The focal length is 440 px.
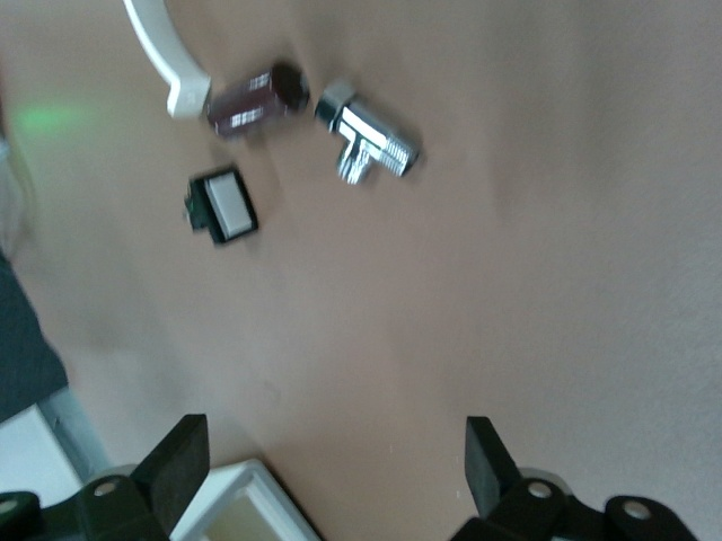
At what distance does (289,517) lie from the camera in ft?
1.496

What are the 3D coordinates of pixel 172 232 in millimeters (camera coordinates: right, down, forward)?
(-170, -38, 385)

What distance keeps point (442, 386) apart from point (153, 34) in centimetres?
29.4

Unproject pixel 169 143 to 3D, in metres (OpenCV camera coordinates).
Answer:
(-0.151, -0.102, 0.337)

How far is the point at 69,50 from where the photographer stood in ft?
1.167

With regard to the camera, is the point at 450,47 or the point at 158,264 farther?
the point at 158,264

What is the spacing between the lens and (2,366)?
2339 mm

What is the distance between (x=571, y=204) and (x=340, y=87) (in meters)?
0.128

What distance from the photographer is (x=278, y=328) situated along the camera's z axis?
1.179 ft

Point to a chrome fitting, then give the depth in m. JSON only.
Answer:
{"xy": [367, 141], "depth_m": 0.224}

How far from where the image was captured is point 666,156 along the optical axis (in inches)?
6.96

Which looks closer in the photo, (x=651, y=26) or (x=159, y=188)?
(x=651, y=26)

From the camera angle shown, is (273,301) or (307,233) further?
(273,301)

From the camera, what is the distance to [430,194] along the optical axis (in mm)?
239

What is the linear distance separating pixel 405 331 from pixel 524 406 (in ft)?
0.279

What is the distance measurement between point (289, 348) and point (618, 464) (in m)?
0.243

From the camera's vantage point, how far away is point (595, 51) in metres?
0.175

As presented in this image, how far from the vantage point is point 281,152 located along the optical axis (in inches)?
11.11
